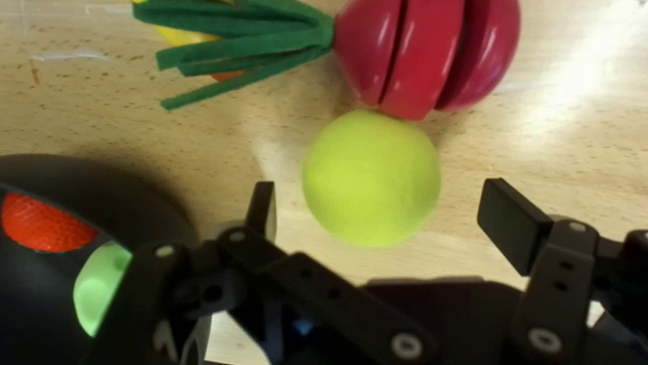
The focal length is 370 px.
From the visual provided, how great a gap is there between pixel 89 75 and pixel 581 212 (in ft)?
0.86

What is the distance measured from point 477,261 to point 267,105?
151mm

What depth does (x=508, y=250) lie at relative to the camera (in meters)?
0.14

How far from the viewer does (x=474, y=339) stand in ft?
0.25

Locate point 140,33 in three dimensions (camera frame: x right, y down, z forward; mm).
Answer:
(-86, -70, 173)

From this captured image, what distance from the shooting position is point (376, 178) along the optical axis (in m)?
0.14

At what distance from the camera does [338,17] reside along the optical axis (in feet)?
0.44

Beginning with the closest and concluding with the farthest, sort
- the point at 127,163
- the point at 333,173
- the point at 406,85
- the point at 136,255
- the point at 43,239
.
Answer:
the point at 136,255, the point at 406,85, the point at 333,173, the point at 43,239, the point at 127,163

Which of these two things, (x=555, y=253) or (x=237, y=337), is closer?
(x=555, y=253)

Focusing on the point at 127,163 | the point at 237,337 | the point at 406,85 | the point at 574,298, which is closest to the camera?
the point at 574,298

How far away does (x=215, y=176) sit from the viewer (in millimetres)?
210

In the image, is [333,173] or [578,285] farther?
[333,173]

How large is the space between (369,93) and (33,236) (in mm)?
183

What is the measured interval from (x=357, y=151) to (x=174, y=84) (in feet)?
0.34

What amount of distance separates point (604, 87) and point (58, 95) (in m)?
0.26

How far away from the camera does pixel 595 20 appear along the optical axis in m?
0.15

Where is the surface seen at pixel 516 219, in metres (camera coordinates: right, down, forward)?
(0.067, 0.012, 0.130)

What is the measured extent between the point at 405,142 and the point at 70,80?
0.563 ft

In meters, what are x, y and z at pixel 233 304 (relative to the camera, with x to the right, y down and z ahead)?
(-0.027, 0.035, 0.107)

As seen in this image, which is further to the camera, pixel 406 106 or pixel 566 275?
pixel 406 106

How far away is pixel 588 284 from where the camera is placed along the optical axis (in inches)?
3.21

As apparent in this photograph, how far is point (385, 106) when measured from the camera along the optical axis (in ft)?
0.44

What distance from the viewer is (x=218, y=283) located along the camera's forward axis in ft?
0.34
